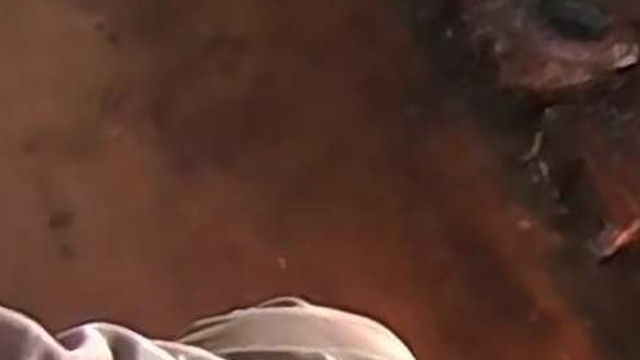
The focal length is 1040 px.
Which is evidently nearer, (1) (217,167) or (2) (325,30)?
(1) (217,167)

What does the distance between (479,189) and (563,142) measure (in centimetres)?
10.0

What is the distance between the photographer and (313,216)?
103.8 centimetres

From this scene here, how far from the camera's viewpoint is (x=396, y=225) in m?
1.037

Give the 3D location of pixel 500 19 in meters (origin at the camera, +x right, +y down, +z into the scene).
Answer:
(0.196, -0.176, 1.118)

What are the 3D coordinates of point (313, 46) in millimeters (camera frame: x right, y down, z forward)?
(-7, -149, 1153)

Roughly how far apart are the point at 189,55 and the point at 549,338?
477 mm

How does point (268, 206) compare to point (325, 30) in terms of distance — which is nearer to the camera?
point (268, 206)

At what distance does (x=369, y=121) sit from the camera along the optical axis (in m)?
1.081

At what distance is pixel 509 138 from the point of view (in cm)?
106.2

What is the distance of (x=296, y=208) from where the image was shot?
3.405 ft

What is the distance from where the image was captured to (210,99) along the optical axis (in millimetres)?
1093

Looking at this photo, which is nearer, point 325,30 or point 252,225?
point 252,225

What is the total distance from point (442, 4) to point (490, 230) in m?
0.277

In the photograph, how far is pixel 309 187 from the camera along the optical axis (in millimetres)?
1046

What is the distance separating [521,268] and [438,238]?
8.7 cm

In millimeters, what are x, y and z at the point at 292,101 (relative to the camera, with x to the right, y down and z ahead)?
(-29, -83, 1103)

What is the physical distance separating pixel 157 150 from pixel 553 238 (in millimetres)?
407

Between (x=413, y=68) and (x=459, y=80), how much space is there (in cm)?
6.1

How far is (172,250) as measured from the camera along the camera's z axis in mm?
1034

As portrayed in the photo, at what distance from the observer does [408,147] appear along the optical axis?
106.7 centimetres
